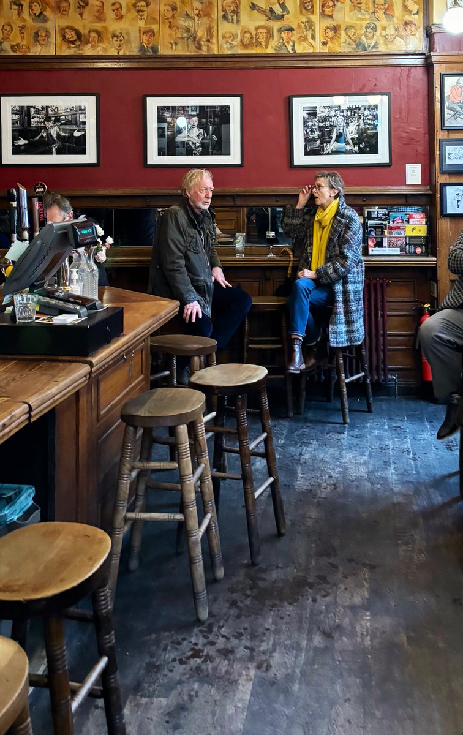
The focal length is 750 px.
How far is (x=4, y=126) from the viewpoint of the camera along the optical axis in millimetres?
6062

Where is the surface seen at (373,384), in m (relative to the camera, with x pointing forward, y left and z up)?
(5.93, -1.13, -0.14)

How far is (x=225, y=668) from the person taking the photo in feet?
7.57

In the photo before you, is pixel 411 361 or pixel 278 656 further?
pixel 411 361

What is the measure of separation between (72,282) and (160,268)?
2039mm

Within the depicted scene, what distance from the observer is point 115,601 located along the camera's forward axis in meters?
2.73

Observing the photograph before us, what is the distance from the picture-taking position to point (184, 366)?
4.99m

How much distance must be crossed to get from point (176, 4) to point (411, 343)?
326 centimetres

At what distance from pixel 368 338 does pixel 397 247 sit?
2.51ft

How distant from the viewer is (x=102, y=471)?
9.30ft

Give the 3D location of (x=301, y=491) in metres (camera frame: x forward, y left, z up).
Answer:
(3.82, -0.35, -0.63)

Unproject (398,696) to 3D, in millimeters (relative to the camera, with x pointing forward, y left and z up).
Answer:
(2160, -482, -948)

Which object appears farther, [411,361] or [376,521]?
[411,361]

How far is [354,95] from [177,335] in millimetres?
3082

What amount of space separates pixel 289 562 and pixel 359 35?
14.7 feet

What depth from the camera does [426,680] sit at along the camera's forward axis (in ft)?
7.33

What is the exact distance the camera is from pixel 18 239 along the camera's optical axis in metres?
3.78

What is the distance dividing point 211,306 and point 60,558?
373cm

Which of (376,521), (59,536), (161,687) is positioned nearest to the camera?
(59,536)

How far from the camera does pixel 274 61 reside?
589 centimetres

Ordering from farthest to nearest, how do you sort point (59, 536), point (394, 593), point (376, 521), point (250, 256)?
1. point (250, 256)
2. point (376, 521)
3. point (394, 593)
4. point (59, 536)

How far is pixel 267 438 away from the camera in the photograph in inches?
127

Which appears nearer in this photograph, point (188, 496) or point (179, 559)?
point (188, 496)
